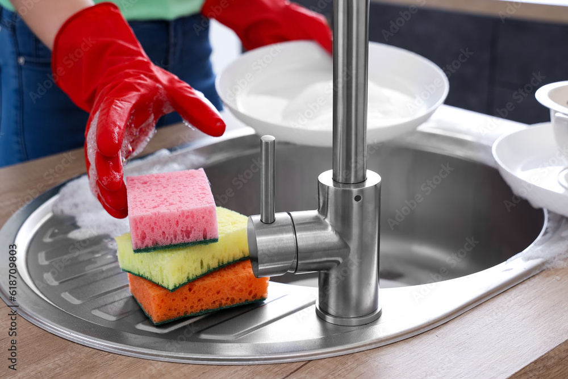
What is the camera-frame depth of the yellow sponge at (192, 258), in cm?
103.6
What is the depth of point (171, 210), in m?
1.016
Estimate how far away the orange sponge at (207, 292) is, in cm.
104.4
